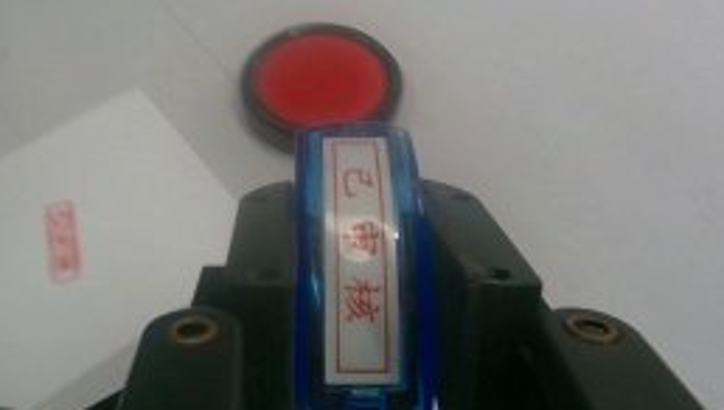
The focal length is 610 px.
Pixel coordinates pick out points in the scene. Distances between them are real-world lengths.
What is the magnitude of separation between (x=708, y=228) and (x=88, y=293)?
235 mm

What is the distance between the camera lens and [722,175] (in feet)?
0.857

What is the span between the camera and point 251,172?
0.806 feet

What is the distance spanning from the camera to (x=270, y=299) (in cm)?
7.5

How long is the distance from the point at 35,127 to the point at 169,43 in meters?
0.074

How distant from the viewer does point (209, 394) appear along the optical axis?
59mm

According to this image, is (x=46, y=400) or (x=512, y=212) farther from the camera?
(x=512, y=212)

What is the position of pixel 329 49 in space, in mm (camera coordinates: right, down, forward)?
(-15, -69, 270)

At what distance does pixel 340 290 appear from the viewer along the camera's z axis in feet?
0.290

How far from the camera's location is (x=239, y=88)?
0.255 metres

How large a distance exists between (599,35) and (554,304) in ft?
0.485

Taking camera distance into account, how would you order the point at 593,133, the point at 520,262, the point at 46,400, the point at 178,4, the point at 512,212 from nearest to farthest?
the point at 520,262 < the point at 46,400 < the point at 512,212 < the point at 593,133 < the point at 178,4

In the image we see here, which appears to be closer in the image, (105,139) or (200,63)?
(105,139)

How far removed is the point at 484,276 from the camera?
7.8 cm

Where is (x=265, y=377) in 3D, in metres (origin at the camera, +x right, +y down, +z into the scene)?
(-0.012, 0.022, 0.077)

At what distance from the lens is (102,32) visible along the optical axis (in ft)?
0.932

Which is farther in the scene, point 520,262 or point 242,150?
point 242,150

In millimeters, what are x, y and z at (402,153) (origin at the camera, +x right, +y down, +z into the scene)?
(6, -8, 100)

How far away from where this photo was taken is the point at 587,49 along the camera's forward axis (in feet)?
0.978

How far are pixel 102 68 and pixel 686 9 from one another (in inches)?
11.22

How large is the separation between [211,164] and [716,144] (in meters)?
0.211

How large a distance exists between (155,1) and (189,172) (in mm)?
111

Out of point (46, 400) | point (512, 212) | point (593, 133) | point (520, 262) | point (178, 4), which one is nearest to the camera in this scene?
point (520, 262)
